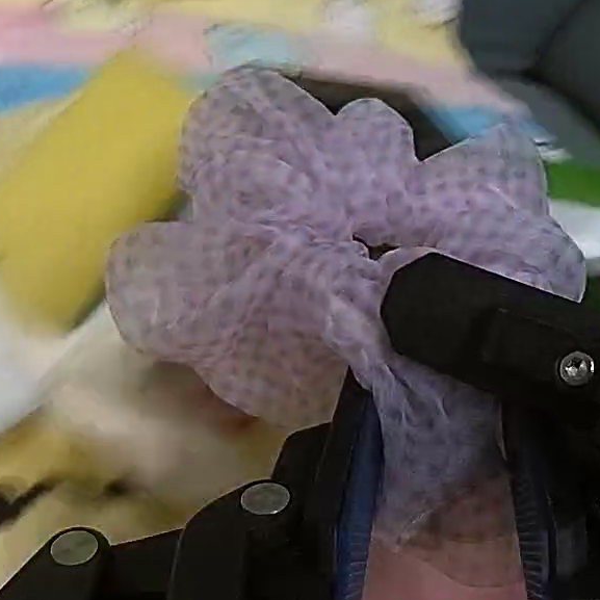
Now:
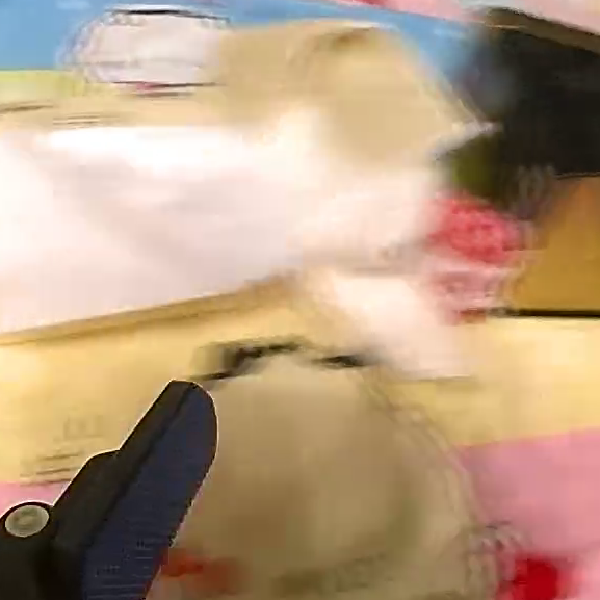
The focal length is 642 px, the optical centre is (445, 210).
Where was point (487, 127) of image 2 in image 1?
hidden
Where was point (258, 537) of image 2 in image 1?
out of view
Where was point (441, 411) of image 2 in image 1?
hidden
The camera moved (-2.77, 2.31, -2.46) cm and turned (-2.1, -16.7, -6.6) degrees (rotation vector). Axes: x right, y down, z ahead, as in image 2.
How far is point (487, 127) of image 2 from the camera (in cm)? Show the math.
Same point in image 1: hidden, so can't triangulate
Depth by eye ≈ 32.1 cm
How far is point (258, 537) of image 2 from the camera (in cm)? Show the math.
Same point in image 1: out of view, so can't triangulate
Depth by eye ≈ 18.7 cm
